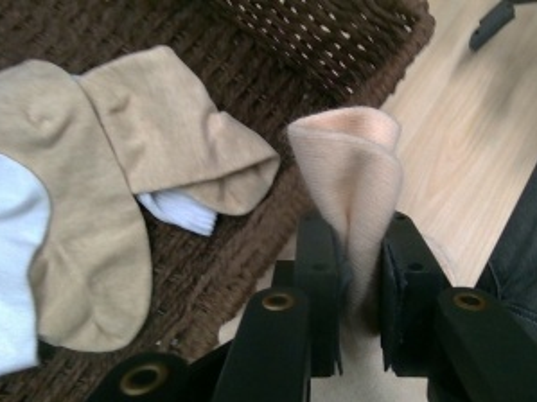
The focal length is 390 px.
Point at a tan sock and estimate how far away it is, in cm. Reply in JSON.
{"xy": [24, 112], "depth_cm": 20.3}
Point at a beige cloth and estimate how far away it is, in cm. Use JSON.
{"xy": [343, 139], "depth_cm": 8.4}
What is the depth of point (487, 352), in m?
0.058
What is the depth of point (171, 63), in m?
0.227
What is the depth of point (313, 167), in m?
0.087
